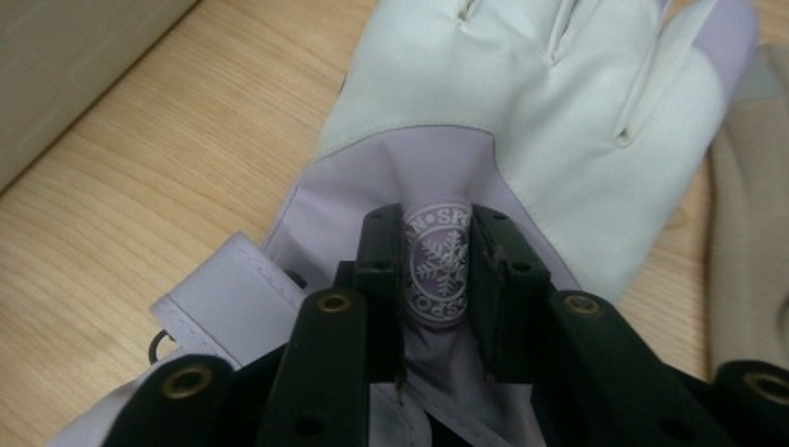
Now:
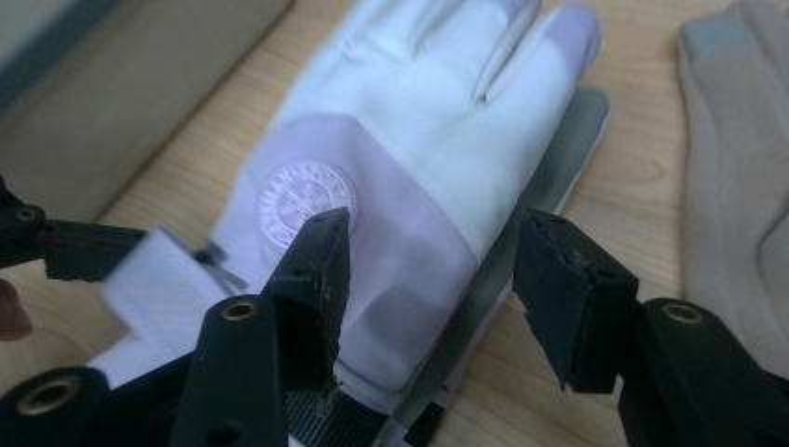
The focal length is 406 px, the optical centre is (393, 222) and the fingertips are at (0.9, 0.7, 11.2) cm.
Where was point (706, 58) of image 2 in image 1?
[738, 106]
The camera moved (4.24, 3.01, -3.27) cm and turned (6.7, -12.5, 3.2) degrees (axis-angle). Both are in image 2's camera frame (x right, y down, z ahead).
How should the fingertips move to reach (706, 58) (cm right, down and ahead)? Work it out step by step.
Match in image 1: (738, 106)
Lens distortion: small
With the camera's turn undone = (738, 106) rotated by (-6.7, 12.5, -3.2) degrees = (903, 108)
Shift in x = 903 - 706 = 197 px
Pixels from centre = 903 - 393 = 510 px
Depth = (focal length × move right - pixels from centre × move ahead) / shift = (406 × 4.24 - 510 × (-3.27)) / 197 = (1721.44 - (-1667.7)) / 197 = 3389.14 / 197 = 17.2 cm
Right of the camera = (x - centre x) × depth / focal length = (706 - 393) × 17.2 / 406 = 13.3 cm
Down from the camera = (y - centre y) × depth / focal length = (58 - 222) × 17.2 / 406 = -6.9 cm
Offset = (right, down, depth) - fingertips = (13.3, -6.9, 17.2) - (0.9, 0.7, 11.2) = (12.4, -7.6, 6.0) cm
Between the fingers? no
